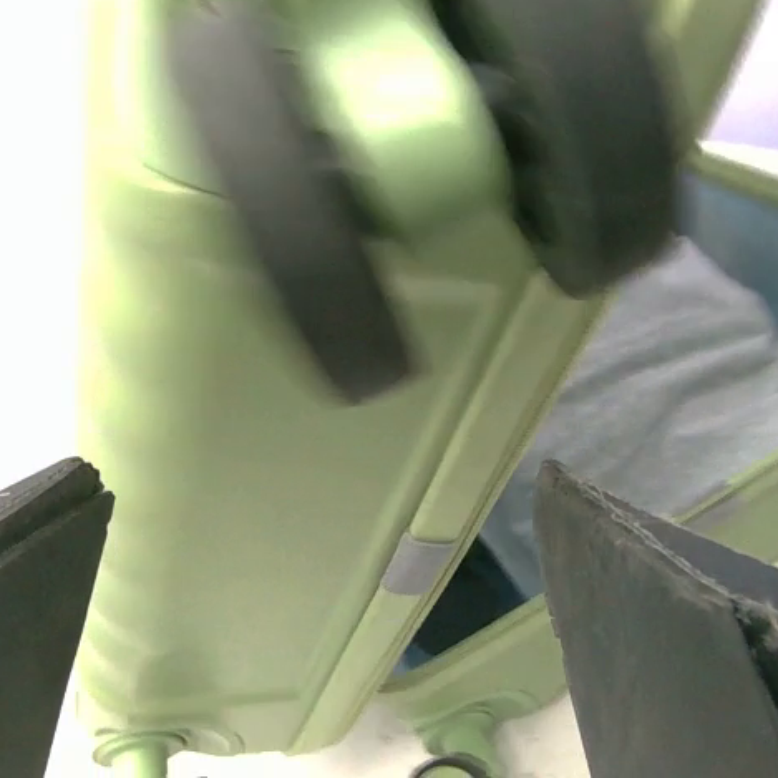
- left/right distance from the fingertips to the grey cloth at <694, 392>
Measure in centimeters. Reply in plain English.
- Close to 22.0 cm to the right.
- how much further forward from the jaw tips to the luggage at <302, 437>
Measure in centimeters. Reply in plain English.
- 2.3 cm forward.
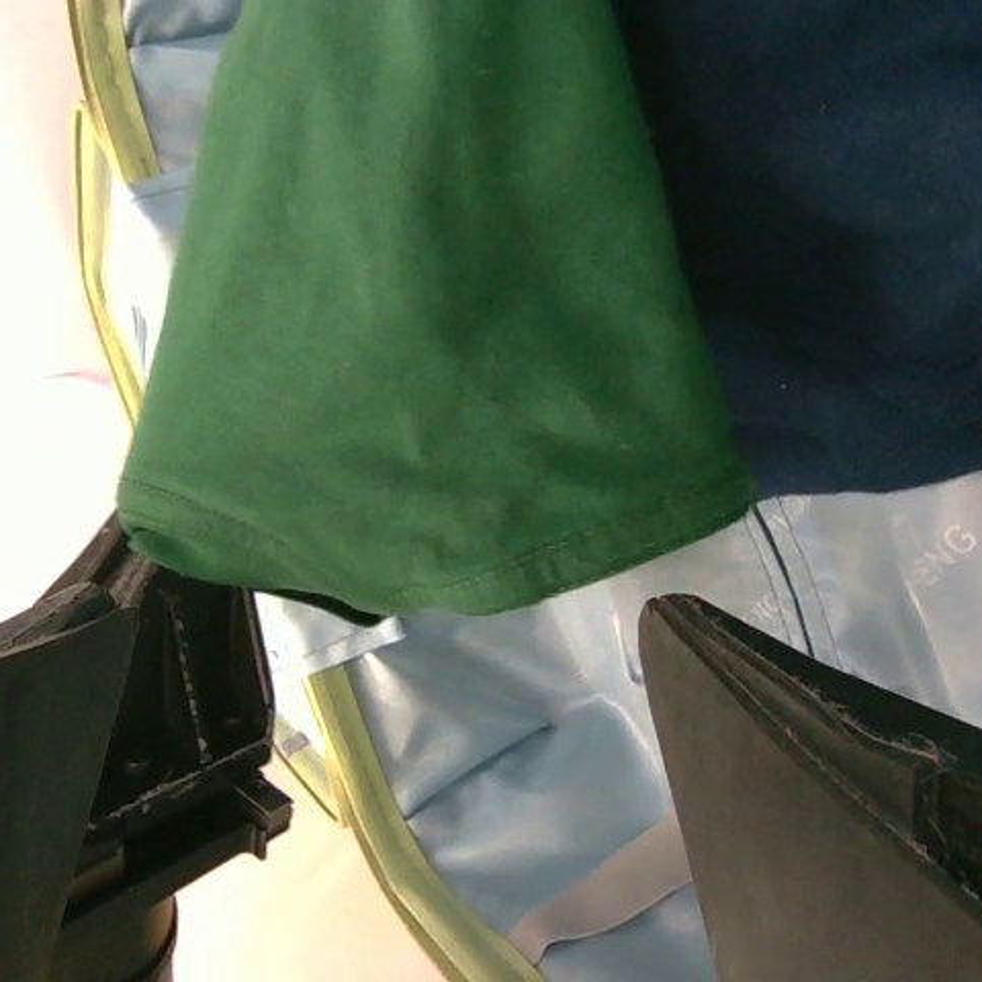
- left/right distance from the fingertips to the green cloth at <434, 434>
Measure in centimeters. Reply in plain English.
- Close to 1.0 cm to the right.
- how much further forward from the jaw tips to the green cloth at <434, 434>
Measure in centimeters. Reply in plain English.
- 3.8 cm forward.
